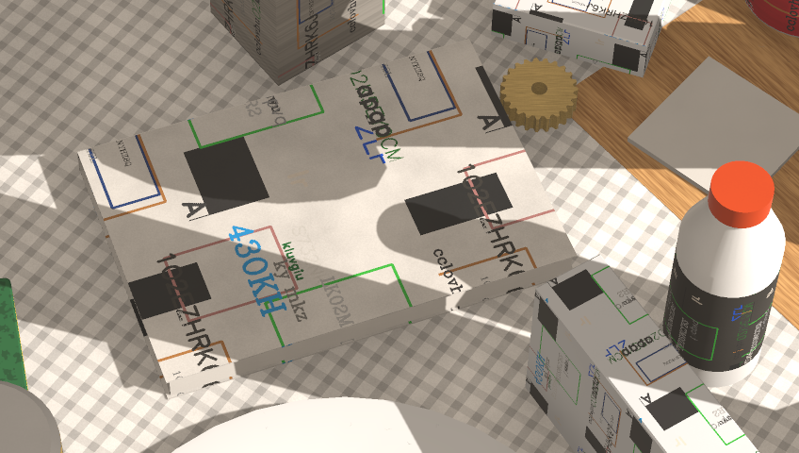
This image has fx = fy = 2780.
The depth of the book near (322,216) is 1.44 metres.
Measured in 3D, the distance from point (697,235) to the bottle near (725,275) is 0.02 metres.
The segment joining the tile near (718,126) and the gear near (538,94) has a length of 0.10 metres.
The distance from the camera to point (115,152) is 1.46 metres.
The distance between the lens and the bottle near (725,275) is 1.32 metres.
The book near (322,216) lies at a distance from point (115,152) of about 0.12 metres.
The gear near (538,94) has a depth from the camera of 1.51 metres.
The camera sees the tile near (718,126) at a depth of 1.49 metres.
